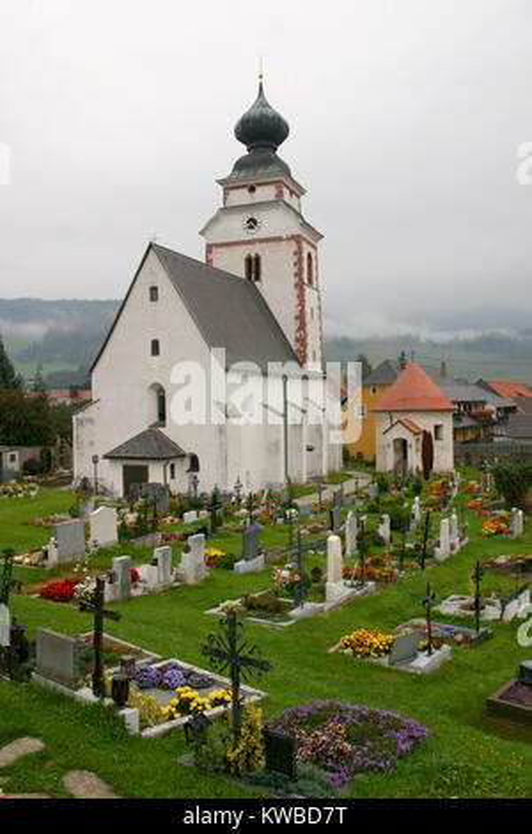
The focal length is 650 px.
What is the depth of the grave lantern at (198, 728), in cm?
679.1
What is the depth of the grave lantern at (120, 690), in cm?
739.8
